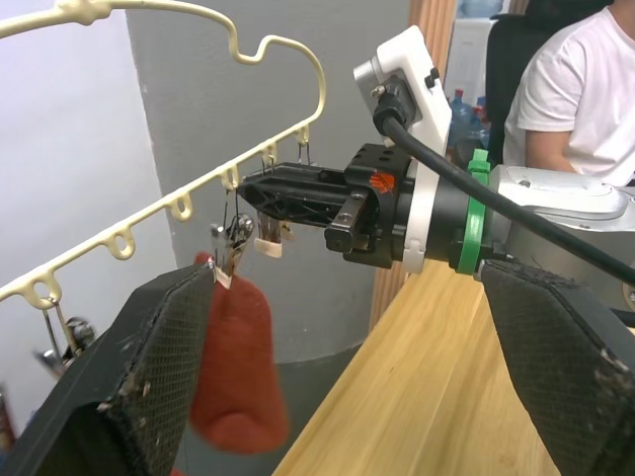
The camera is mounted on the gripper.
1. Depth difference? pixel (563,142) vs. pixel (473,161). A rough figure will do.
About 68cm
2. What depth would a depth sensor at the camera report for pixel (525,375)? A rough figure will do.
About 8cm
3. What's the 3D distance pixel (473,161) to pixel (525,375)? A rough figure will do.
About 15cm
